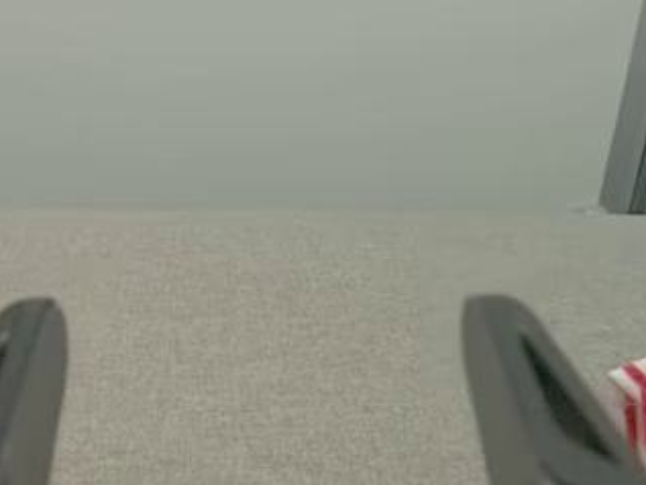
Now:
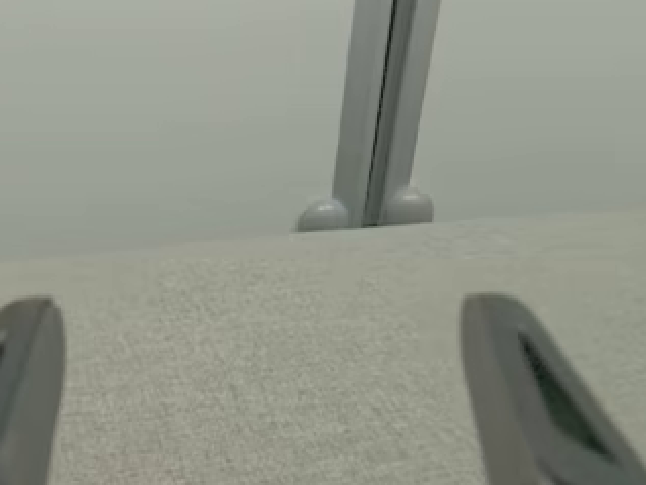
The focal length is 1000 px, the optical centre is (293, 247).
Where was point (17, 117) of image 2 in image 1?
[340, 106]
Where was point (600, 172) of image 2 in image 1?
out of view
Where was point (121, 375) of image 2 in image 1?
[449, 273]
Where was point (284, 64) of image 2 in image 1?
[568, 77]
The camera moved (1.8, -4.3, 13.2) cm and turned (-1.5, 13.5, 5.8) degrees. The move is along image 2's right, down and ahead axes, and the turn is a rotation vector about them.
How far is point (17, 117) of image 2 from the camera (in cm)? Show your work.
Match in image 1: (340, 106)
Lens distortion: small
Corrected for the turn = (340, 106) rotated by (1.5, -13.5, -5.8) degrees = (86, 84)
Parallax in x = 86 - 17 = 69 px
Pixels from centre = 86 - 293 = -207 px
Depth = (focal length · move right - pixels from centre · move ahead) / parallax = (1000 · 1.8 - (-207) · 13.2) / 69 = (1800 - (-2732.4)) / 69 = 4532.4 / 69 = 65.7 cm
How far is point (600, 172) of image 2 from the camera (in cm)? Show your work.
Match in image 1: out of view, so can't triangulate
Estimated depth ≈ 83.4 cm
